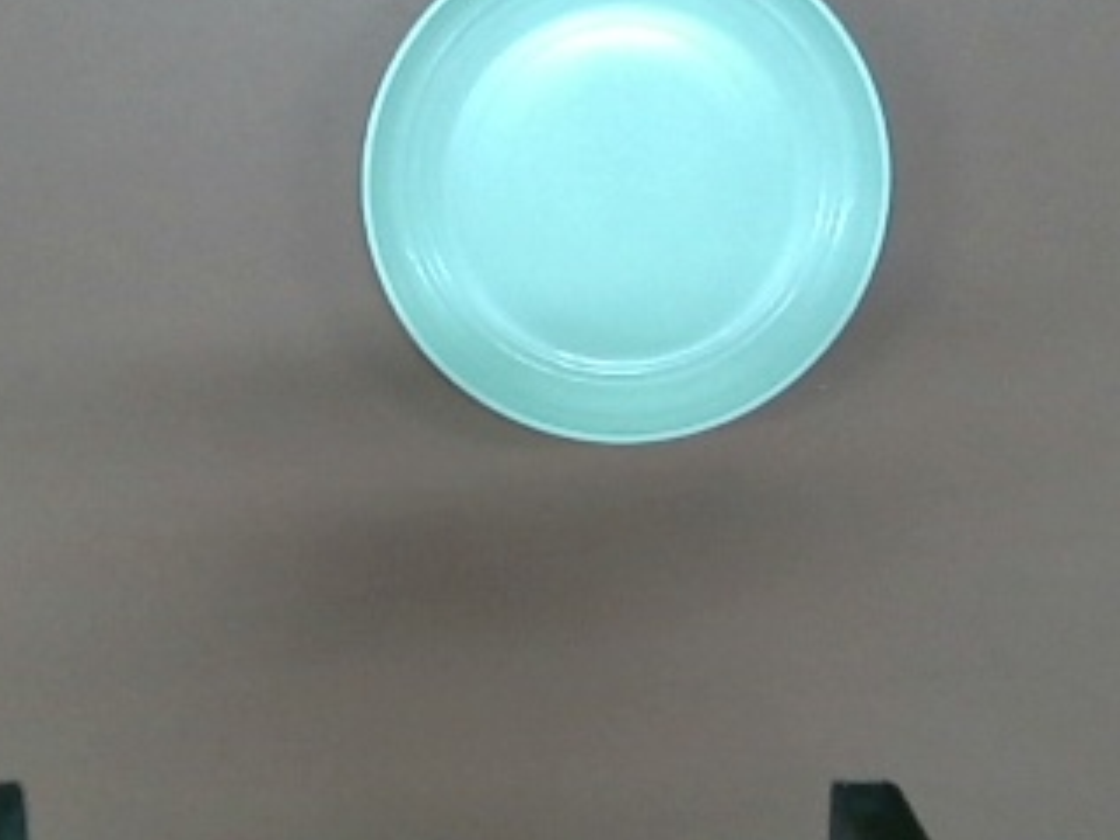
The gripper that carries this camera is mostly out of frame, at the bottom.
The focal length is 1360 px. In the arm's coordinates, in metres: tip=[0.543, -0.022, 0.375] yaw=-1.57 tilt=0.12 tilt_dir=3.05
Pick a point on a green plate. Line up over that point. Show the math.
Green plate: pixel (621, 180)
Spot straight below the gripper: (502, 261)
Gap right in the image ≈ 0.047 m
Gap up in the image ≈ 0.031 m
Image right, in the arm's axes = (cos(yaw), sin(yaw)) = (cos(-1.57), sin(-1.57)) = (0.001, -1.000)
Image up, in the arm's axes = (-sin(yaw), cos(yaw)) = (1.000, 0.001)
Move = gap right × image right + gap up × image up = 0.047 × (0.001, -1.000) + 0.031 × (1.000, 0.001) = (0.031, -0.047) m
Target = tip + move = (0.543, -0.022) + (0.031, -0.047) = (0.574, -0.069) m
Distance to move = √(0.031² + (-0.047)²) = 0.056 m
Lined up already (within 0.02 m)? 0.056 ≥ 0.02, so no
